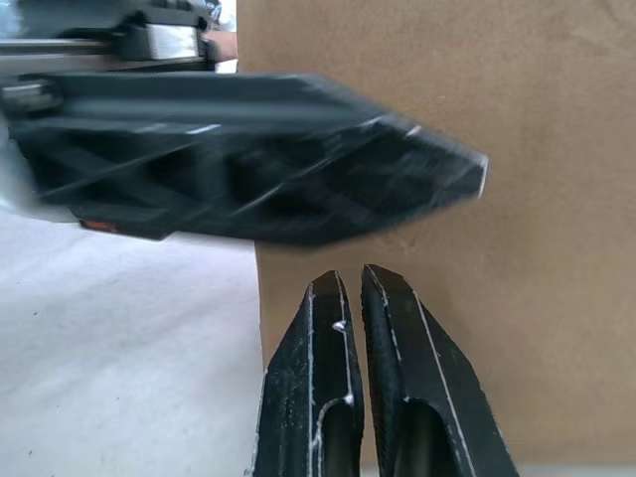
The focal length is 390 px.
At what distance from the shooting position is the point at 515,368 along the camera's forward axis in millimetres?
102

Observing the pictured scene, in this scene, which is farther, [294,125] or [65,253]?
[65,253]

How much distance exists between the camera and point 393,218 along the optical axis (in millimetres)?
76

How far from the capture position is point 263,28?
0.270 feet

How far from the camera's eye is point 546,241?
9.2 cm

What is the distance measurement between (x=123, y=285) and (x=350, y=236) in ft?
0.570

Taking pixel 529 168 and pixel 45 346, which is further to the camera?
pixel 45 346

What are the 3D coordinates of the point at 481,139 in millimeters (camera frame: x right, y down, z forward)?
(37, -22, 86)

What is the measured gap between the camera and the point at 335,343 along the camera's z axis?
0.216 feet

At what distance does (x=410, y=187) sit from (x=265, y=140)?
0.090 ft

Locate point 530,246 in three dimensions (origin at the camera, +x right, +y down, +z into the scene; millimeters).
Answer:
(52, 2, 92)

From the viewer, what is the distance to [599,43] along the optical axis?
0.079 meters

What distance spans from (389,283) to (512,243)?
0.119ft

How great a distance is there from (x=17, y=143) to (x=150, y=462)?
0.114 m

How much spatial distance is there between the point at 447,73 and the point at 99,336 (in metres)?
0.183

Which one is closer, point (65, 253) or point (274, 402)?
point (274, 402)

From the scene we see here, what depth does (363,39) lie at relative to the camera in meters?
0.083

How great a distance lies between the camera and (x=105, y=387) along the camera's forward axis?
16.1 cm

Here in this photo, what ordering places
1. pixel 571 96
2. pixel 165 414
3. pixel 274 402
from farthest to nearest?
pixel 165 414 > pixel 571 96 > pixel 274 402

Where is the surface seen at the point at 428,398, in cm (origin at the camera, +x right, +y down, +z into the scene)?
(1.7, 2.4, 5.9)

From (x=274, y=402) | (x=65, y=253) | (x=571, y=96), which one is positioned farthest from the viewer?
(x=65, y=253)

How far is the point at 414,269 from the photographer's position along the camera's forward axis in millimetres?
96

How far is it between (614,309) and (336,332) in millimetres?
76
